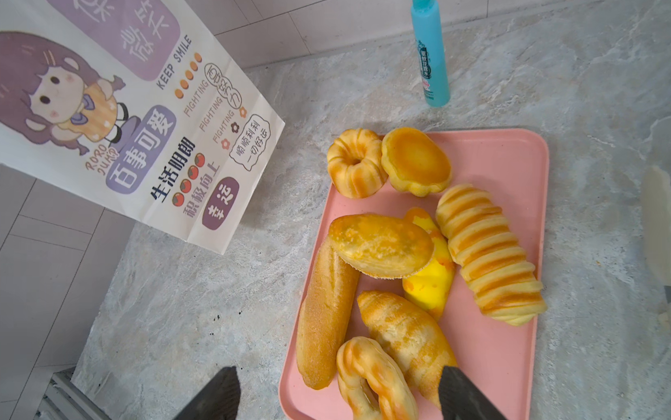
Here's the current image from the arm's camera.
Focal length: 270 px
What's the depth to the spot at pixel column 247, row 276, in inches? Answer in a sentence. The z-distance from the camera to the spot at pixel column 247, row 276 is 17.7 in.
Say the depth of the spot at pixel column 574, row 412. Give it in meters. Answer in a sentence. Relative to the camera, the spot at pixel column 574, row 412 sits at a depth of 0.235 m.
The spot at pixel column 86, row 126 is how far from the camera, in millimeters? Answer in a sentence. The distance between the lens and the spot at pixel column 86, row 126 is 256 mm.
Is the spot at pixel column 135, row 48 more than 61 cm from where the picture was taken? no
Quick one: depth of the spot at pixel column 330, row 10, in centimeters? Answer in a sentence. The spot at pixel column 330, row 10 is at a depth of 51.2 cm.
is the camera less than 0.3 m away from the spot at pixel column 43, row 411 no
